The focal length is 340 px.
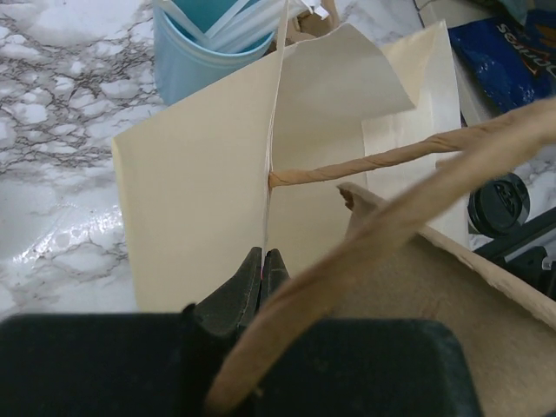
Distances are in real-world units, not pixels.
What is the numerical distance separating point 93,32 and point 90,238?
0.235m

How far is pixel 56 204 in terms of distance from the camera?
36.0cm

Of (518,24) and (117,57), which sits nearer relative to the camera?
(117,57)

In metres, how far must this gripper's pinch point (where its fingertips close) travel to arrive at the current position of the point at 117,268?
0.288

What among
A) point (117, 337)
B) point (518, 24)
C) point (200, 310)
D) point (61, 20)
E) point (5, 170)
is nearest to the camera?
point (117, 337)

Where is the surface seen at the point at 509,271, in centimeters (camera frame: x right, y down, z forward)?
(37.3, 9.6, 54.8)

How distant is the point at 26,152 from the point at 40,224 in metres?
0.078

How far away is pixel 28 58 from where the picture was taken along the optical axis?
1.188ft

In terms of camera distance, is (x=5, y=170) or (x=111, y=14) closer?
(x=5, y=170)

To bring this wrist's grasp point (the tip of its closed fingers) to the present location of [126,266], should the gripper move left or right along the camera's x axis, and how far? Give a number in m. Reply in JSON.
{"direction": "left", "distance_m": 0.165}

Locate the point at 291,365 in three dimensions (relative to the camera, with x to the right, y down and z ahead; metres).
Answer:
(0.001, 0.014, 0.031)

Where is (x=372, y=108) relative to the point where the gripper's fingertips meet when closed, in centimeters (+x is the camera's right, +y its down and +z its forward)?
(6.1, -8.1, 5.2)

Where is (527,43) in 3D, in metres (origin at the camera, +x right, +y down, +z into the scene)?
(0.396, -0.270, 0.539)

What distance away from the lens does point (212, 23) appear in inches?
14.27

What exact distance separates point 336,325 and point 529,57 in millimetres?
656

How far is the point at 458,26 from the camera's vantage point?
0.534 metres

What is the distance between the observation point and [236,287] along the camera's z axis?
0.321ft

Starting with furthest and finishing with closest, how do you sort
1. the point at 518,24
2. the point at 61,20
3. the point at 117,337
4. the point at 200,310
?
1. the point at 518,24
2. the point at 61,20
3. the point at 200,310
4. the point at 117,337

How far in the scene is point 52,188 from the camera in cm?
35.9

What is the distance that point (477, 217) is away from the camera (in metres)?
0.408

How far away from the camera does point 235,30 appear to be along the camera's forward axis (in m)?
0.298

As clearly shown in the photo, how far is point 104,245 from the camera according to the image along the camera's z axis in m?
0.372

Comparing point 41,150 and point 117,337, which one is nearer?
point 117,337

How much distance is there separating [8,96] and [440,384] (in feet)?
1.515

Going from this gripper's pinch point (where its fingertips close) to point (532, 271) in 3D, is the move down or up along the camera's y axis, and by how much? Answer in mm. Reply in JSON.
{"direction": "down", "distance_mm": 78}

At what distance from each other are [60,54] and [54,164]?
0.407ft

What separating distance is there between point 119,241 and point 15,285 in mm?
106
